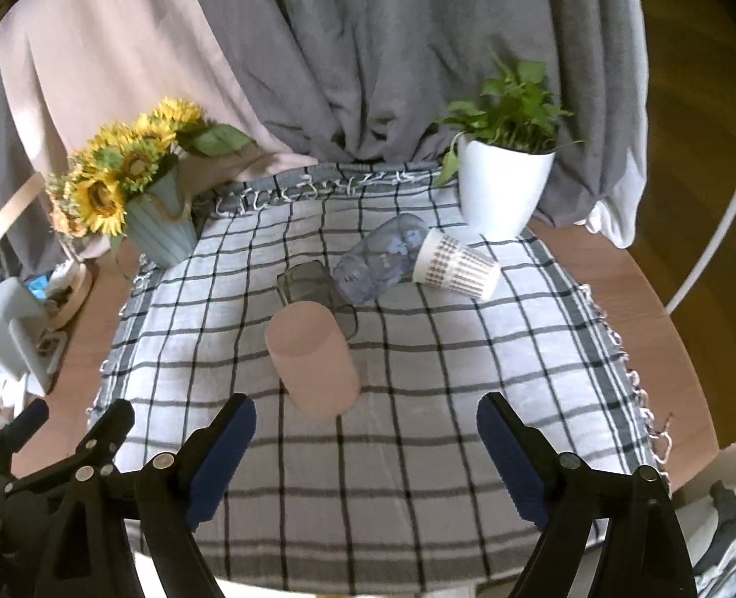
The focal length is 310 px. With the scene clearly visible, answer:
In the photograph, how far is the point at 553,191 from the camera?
44.5 centimetres

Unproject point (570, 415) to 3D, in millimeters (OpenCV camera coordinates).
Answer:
(215, 121, 263)

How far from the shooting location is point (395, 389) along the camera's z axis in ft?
1.009

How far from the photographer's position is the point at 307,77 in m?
0.388

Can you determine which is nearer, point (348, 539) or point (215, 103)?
point (348, 539)

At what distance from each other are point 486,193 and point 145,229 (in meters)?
0.508

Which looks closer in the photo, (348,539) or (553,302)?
(348,539)

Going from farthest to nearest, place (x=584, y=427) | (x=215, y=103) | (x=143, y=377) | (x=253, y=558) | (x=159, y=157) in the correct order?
(x=215, y=103) > (x=143, y=377) > (x=159, y=157) > (x=584, y=427) > (x=253, y=558)

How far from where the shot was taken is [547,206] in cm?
46.0

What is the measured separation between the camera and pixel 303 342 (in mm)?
230

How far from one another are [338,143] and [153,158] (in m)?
0.320

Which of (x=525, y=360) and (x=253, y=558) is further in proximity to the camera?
(x=525, y=360)

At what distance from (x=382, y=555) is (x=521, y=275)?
373 millimetres

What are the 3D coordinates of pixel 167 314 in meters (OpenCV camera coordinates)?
(-0.299, 0.021, 0.398)

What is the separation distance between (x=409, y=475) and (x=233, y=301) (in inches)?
12.42

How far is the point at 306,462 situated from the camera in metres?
0.264

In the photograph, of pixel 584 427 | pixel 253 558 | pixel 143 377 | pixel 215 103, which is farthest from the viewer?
pixel 215 103

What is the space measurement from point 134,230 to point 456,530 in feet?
1.855

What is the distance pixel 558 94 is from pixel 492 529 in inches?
22.24

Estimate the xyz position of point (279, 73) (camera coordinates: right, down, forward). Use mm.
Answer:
(-135, -350, 377)

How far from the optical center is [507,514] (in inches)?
8.35

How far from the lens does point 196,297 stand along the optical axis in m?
0.416

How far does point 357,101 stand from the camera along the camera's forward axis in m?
0.447
